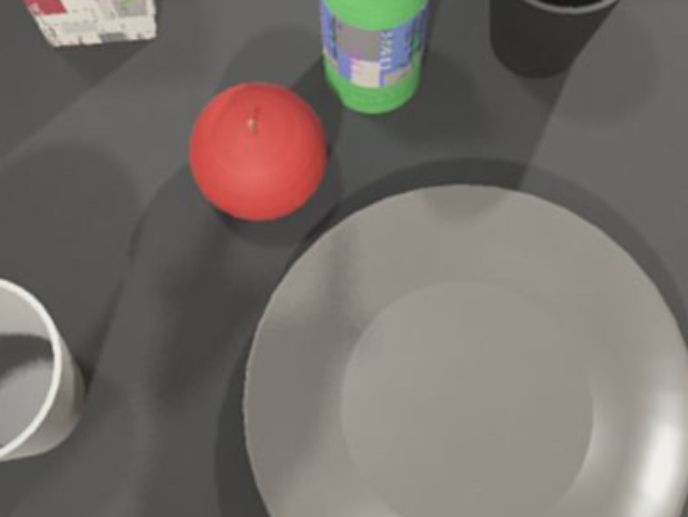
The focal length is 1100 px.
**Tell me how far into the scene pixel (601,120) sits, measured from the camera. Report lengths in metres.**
0.670

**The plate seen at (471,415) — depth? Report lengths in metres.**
0.624

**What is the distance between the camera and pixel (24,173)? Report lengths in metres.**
0.667

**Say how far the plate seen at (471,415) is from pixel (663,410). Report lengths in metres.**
0.104

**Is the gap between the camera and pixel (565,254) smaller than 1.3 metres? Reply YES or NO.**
YES

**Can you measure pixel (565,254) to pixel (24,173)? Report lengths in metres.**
0.327

